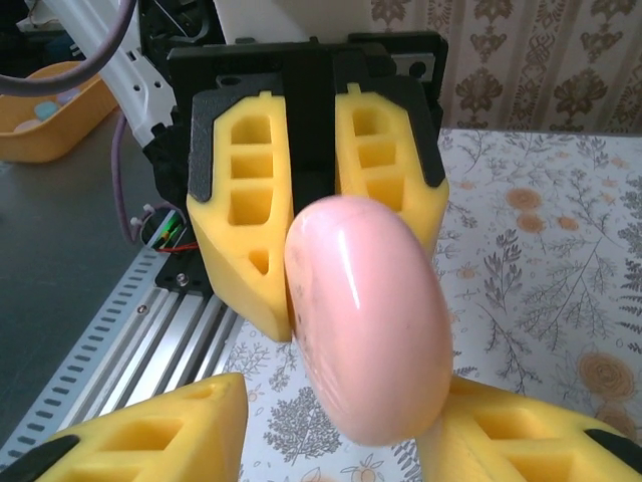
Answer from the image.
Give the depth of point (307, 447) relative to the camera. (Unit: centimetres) ~30.6 centimetres
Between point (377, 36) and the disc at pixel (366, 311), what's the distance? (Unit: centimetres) ~11.1 centimetres
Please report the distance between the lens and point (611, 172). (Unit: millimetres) ~478 millimetres
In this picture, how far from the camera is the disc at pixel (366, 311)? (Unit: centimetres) ~6.0 centimetres
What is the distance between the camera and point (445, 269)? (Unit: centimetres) ~40.7 centimetres
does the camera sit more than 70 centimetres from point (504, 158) No
